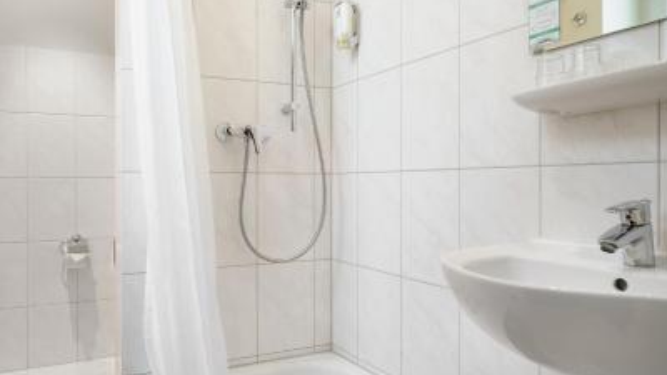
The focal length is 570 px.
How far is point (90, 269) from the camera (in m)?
2.392
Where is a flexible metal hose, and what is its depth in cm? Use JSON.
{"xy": [319, 154], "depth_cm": 158.8}
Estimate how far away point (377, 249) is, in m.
1.440
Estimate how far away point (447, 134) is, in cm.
122.9
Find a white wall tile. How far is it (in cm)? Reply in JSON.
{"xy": [496, 104], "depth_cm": 112.6}
